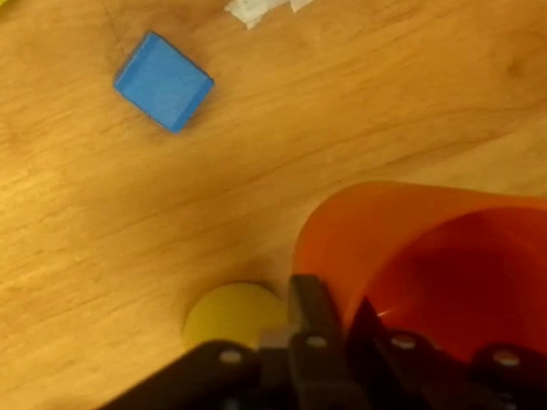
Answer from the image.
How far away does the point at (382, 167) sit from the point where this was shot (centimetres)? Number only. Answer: 32.8
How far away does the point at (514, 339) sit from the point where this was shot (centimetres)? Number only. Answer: 20.6
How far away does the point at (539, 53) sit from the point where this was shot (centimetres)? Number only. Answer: 33.2
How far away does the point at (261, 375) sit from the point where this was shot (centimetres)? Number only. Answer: 12.0
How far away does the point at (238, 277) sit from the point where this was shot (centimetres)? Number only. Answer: 32.6
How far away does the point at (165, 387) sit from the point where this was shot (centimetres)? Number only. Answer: 10.7
